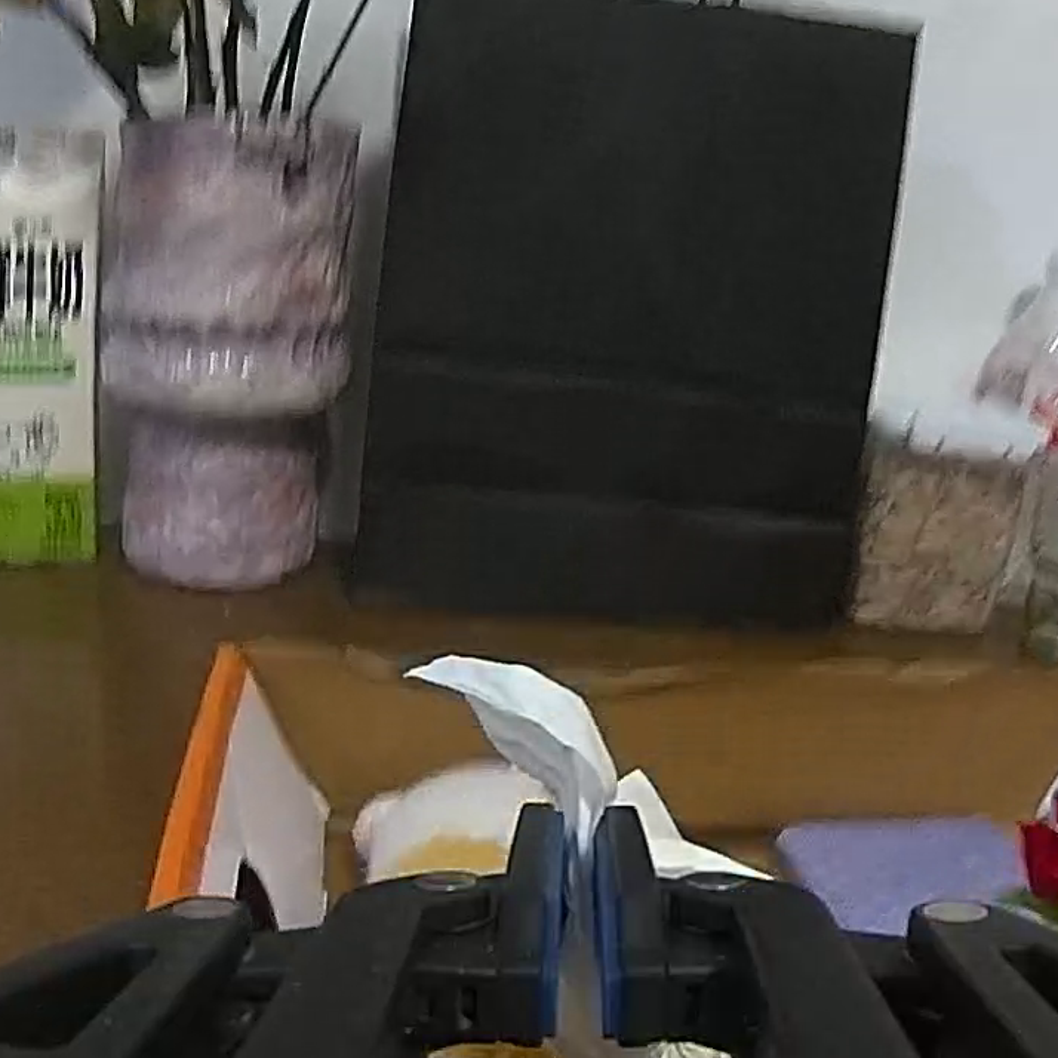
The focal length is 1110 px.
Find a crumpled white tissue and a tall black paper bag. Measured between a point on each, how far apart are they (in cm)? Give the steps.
Crumpled white tissue: pixel (538, 737), depth ≈ 15.9 cm
Tall black paper bag: pixel (637, 307), depth ≈ 53.6 cm
Gap in the image plane ≈ 15.3 cm
Depth gap = 53.6 − 15.9 = 37.7 cm
Total distance = √(gap in the image plane² + depth gap²) = √(15.3² + 37.7²) = 40.7 cm
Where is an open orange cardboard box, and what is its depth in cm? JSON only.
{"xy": [197, 766], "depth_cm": 26.5}
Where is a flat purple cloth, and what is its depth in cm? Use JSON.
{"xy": [901, 855], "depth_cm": 37.2}
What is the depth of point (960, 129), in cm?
62.1
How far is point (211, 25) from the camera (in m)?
0.451
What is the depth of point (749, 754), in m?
0.378
